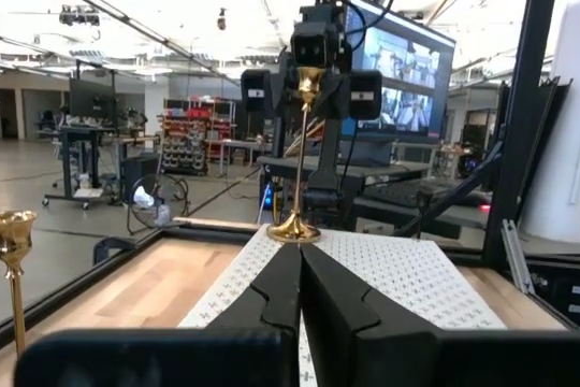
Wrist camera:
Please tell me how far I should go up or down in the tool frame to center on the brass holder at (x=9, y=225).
1.9 in down
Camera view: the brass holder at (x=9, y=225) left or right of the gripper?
left
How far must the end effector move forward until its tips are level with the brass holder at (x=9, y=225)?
5.0 in
